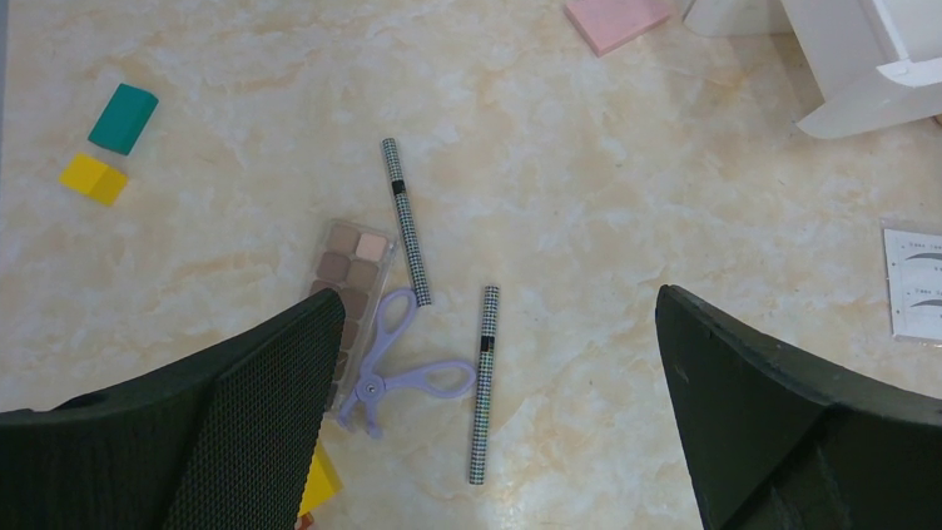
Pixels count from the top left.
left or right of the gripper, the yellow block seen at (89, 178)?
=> left
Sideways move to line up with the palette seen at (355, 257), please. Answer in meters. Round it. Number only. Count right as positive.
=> -0.10
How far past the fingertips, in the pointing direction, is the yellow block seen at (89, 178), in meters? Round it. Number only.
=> 0.18
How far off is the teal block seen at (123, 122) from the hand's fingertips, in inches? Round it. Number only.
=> 15
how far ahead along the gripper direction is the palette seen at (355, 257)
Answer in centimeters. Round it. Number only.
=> 15
